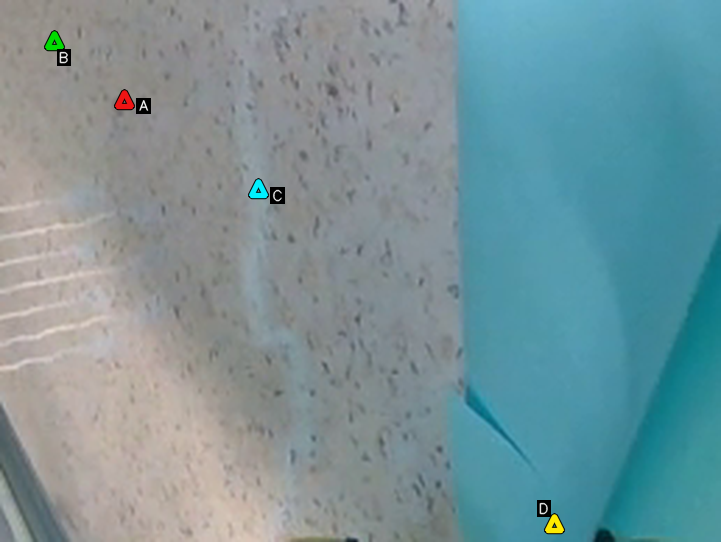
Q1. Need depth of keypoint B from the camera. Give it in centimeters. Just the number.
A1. 37.4

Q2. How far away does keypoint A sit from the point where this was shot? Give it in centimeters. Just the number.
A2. 31.4

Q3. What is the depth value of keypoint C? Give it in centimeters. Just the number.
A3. 23.7

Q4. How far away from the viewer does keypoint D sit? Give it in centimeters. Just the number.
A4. 16.2

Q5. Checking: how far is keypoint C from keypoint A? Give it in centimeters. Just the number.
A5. 9.4

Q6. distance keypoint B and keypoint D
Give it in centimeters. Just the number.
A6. 27.5

